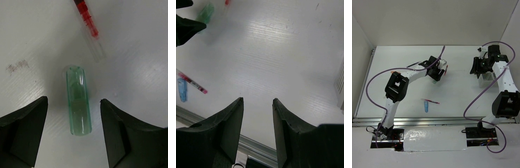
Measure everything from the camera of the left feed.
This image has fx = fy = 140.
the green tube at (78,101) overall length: 9 cm.
